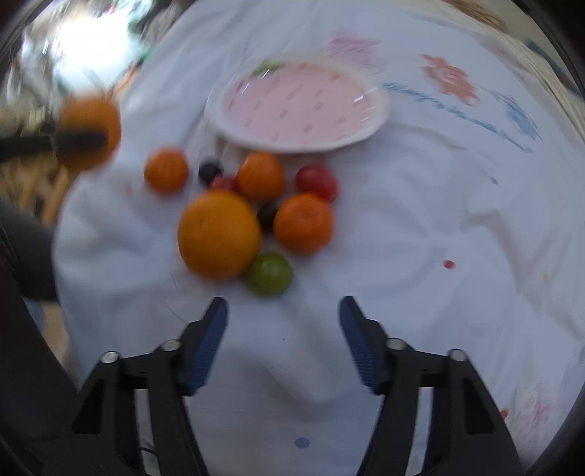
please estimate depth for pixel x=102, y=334 roughly 14.2 cm
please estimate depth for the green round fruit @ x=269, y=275 roughly 14.8 cm
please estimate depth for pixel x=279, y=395 roughly 12.3 cm
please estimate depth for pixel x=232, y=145 roughly 20.8 cm
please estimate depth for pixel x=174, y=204 roughly 19.0 cm
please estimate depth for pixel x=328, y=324 roughly 14.0 cm
